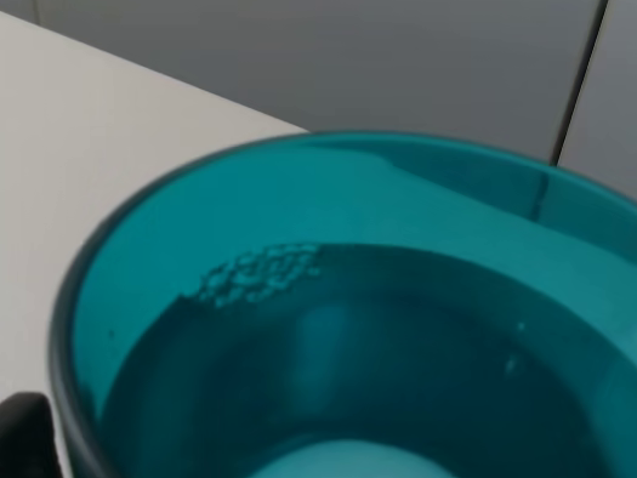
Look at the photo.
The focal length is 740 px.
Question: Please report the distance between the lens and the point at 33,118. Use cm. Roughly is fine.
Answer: roughly 29 centimetres

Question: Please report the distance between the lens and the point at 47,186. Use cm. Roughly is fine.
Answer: roughly 26 centimetres

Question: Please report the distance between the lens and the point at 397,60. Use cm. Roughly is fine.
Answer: roughly 42 centimetres

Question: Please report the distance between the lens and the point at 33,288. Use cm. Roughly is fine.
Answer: roughly 22 centimetres

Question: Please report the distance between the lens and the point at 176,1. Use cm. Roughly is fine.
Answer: roughly 48 centimetres

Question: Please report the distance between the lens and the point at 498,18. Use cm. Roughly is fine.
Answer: roughly 38 centimetres

